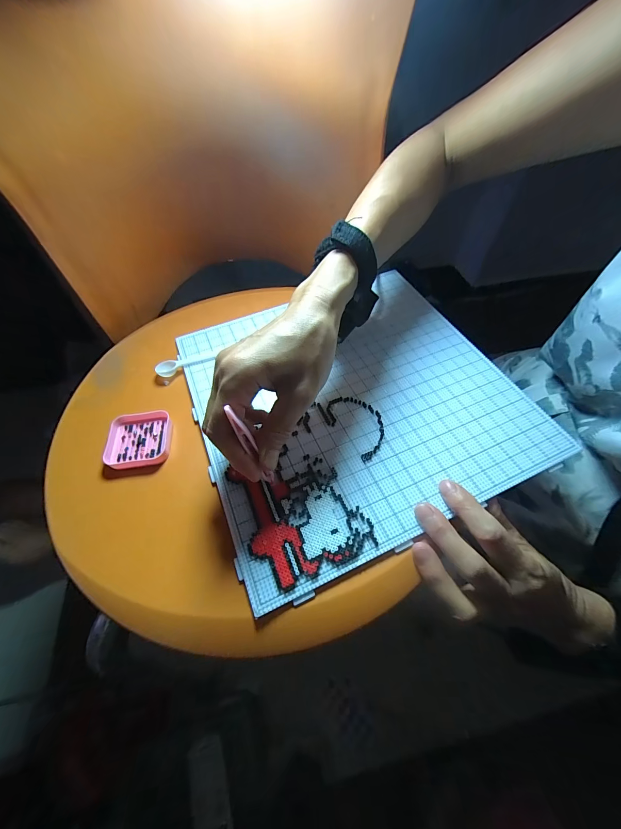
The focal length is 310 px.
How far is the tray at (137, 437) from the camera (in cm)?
26.7
